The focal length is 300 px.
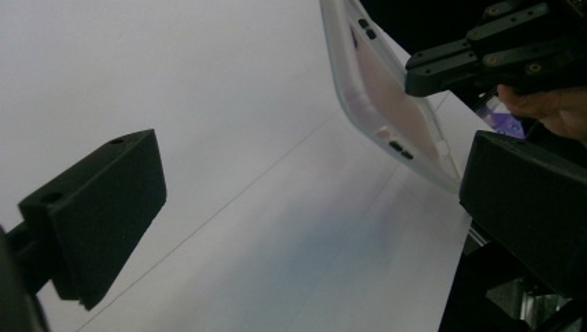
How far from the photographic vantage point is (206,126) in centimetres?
25.8

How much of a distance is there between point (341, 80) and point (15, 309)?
0.328 feet

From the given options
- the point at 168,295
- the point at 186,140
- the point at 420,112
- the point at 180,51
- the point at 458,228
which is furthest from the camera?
the point at 458,228

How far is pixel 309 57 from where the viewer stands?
368 millimetres

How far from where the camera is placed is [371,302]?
0.802ft

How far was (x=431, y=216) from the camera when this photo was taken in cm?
32.6

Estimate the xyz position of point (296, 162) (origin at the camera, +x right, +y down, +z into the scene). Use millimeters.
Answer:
(3, -4, 281)

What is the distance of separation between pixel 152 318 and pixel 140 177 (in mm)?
140

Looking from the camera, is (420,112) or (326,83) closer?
(420,112)

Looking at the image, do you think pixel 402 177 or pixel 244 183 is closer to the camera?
pixel 244 183

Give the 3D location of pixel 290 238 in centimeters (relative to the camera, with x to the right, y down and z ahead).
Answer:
(-0.3, 5.8, 24.1)

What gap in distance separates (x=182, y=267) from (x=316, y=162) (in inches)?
5.96

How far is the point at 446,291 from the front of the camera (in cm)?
28.4

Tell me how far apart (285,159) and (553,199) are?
22.4 cm

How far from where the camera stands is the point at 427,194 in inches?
13.37

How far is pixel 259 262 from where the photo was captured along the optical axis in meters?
0.221

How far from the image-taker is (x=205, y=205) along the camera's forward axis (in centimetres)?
22.4

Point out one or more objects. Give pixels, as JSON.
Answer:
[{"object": "case", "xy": [386, 104]}]
